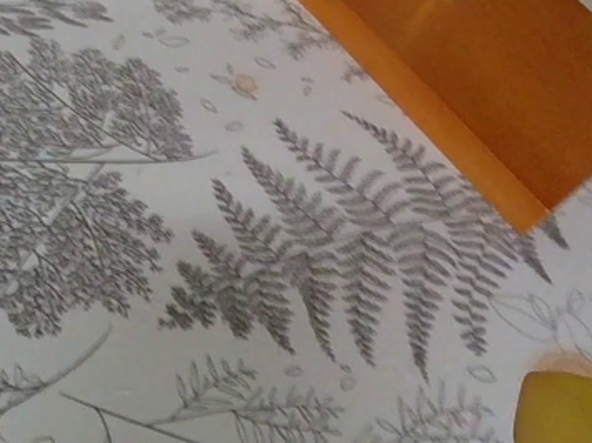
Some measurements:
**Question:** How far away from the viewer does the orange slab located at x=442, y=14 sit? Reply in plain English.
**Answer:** It's roughly 10.8in from the lens.

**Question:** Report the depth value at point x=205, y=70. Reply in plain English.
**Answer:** 9.5in from the camera.

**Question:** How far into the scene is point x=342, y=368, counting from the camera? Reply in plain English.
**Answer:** I'd estimate 7.9in.

